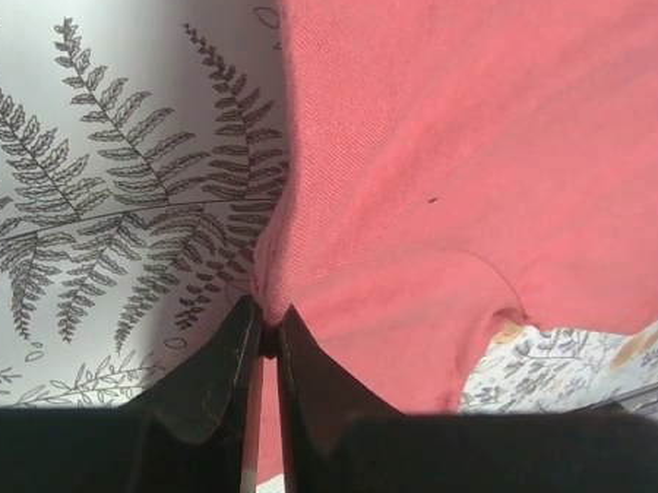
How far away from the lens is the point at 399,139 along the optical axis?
172 millimetres

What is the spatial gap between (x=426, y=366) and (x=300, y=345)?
185 mm

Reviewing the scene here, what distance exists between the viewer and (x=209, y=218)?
0.17 m

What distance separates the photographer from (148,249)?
16.3 centimetres

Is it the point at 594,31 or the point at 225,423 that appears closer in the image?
the point at 225,423

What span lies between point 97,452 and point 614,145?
0.895ft

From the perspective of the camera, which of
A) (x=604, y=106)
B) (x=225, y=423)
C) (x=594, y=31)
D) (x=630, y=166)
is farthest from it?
(x=630, y=166)

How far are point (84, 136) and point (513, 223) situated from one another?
18.1 cm

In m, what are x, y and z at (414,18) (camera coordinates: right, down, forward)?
(0.023, -0.061, 0.156)

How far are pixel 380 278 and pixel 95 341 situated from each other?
4.01 inches

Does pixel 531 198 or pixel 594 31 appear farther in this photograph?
pixel 531 198

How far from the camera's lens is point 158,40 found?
0.431 ft

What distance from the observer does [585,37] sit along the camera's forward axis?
0.680 feet

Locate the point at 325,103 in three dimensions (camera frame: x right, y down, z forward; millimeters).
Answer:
(-1, -35, 143)

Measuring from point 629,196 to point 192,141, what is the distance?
0.24 meters

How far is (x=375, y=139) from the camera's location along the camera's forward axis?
16.3 centimetres

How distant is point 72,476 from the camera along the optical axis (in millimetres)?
31

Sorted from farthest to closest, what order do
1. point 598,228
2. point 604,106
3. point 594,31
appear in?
point 598,228 > point 604,106 > point 594,31

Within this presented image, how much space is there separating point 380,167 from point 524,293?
156mm

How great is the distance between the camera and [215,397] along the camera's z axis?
3.28 inches

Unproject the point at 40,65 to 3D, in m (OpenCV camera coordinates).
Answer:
(-0.063, -0.040, 0.119)

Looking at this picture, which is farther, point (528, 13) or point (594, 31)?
point (594, 31)

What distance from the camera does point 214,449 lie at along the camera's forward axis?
0.07 metres
